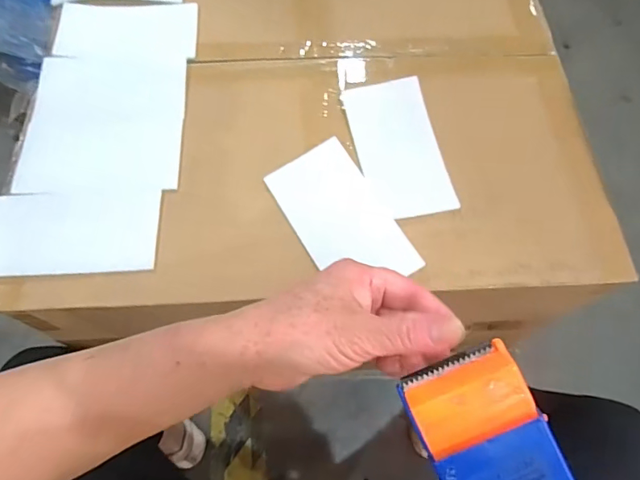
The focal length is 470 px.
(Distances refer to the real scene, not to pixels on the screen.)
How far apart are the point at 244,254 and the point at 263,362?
17.6 cm

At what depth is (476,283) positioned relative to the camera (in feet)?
1.31

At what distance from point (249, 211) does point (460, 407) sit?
256mm

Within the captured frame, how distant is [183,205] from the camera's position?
1.384 feet

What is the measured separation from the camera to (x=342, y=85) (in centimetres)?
47.5

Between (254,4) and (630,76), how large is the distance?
45.06 inches

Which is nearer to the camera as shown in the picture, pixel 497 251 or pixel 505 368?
pixel 505 368

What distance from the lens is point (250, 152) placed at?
17.59 inches

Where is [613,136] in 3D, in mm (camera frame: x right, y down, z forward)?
(693, -244, 1113)

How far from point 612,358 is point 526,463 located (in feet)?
2.75

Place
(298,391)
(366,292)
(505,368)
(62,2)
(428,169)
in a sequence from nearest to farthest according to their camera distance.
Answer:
(505,368) → (366,292) → (428,169) → (62,2) → (298,391)

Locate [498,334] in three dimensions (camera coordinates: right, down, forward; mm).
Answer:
(206, 109, 545)

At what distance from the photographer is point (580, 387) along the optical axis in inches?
37.11

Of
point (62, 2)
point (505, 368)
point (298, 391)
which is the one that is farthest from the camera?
point (298, 391)

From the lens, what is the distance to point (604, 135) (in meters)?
1.12

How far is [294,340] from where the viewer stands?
23.6 centimetres

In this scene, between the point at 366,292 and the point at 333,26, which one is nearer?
the point at 366,292

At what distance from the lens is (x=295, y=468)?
0.83 metres

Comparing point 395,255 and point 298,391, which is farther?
point 298,391

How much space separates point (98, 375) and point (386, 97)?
355 mm

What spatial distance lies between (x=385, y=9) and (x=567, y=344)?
2.500 ft

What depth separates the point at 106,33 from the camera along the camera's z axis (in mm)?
500

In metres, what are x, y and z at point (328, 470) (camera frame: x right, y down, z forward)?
(0.014, 0.402, 0.823)
